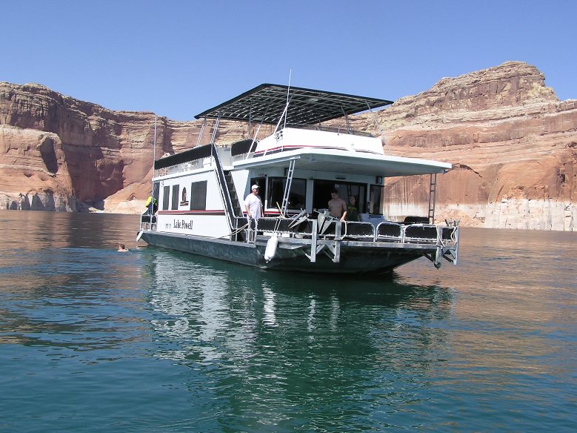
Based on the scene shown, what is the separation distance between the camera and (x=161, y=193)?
26106 millimetres

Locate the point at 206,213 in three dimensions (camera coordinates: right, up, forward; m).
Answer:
(-2.92, 0.12, 20.37)

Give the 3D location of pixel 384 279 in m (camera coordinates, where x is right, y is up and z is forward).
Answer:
(2.89, -1.92, 17.38)

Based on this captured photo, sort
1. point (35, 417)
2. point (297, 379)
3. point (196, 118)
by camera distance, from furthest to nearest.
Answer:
point (196, 118) → point (297, 379) → point (35, 417)

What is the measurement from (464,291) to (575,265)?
1491 centimetres

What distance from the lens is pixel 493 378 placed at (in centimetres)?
771

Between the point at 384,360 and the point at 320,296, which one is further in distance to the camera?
the point at 320,296

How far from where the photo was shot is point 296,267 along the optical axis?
16188 mm

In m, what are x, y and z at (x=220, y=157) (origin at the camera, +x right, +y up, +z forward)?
(-2.34, 2.02, 19.70)

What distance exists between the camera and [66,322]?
10.1 meters

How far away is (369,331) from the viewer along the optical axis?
33.6 feet

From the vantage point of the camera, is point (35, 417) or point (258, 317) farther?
point (258, 317)

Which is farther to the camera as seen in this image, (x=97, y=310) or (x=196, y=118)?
(x=196, y=118)

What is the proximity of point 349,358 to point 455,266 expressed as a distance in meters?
17.4

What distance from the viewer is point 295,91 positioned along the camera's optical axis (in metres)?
17.6

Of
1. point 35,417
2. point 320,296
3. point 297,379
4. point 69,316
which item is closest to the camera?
point 35,417

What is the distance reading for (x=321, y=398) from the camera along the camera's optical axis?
671 centimetres

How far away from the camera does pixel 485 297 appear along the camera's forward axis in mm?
15425

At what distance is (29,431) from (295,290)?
923 cm

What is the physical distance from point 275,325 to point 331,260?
5.33m

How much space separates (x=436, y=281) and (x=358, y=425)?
13.3m

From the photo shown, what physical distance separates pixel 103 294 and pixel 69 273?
13.9 feet

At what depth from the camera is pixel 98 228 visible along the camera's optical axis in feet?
164
